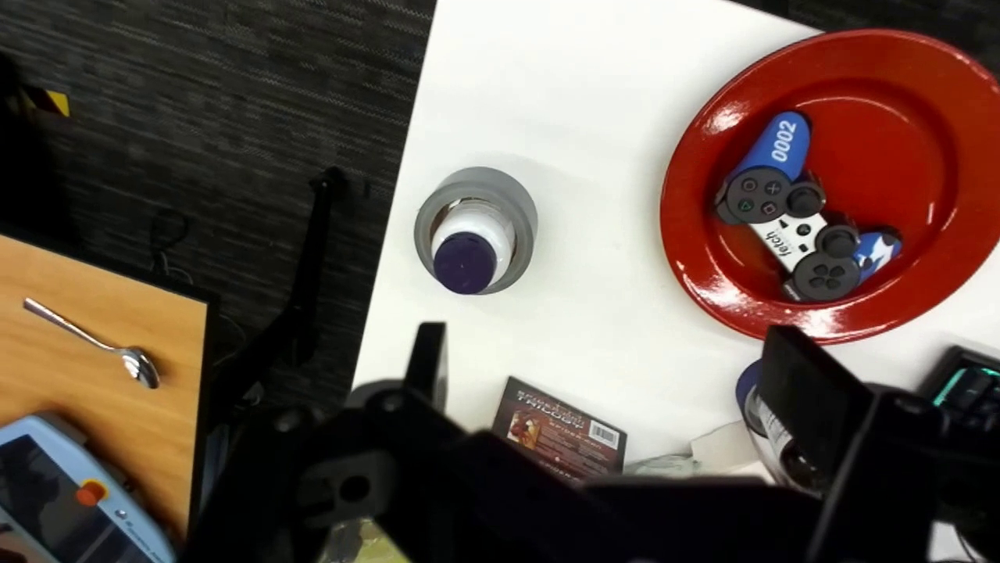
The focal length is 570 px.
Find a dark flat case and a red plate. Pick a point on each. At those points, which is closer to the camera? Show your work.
Dark flat case: at (558, 431), depth ≈ 58.1 cm
Red plate: at (891, 156), depth ≈ 45.1 cm
Compare the depths: 45.1 < 58.1
Answer: red plate
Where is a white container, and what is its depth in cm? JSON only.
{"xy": [478, 226], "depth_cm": 43.6}
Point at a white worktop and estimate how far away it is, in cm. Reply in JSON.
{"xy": [601, 156], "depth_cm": 48.7}
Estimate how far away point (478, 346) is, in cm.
58.6
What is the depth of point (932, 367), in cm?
53.0
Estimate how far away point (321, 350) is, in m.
1.556
